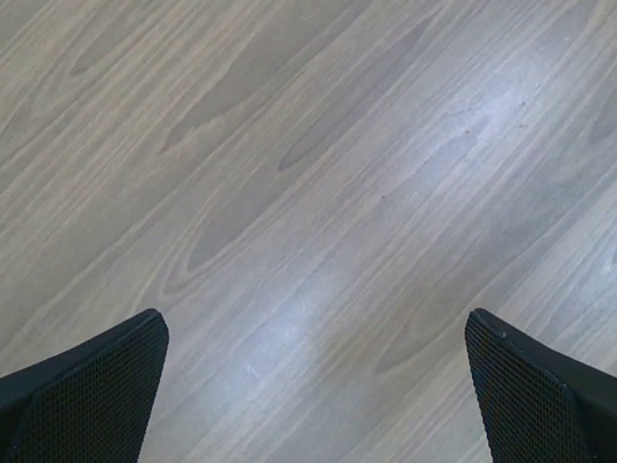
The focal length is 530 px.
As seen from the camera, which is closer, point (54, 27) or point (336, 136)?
point (336, 136)

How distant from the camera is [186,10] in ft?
1.341

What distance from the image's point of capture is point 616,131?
14.24 inches

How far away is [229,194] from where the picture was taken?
0.385 meters

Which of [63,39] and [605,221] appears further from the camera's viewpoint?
[63,39]

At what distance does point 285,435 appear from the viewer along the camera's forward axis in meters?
0.357

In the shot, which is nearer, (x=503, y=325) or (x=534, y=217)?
(x=503, y=325)

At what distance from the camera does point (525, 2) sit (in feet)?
1.253

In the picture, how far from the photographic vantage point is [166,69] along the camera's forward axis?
40.4 centimetres

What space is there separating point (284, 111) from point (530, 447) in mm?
324

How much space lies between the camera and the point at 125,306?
15.03 inches

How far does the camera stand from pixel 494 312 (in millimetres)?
354

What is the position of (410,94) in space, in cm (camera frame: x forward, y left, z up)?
(38.1, -7.3, 9.8)

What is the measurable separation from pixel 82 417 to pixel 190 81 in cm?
33.6

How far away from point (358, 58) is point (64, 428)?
0.345m

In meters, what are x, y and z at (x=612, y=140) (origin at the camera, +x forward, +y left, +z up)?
(0.361, -0.212, 0.064)

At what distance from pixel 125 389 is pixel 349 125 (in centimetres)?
29.3

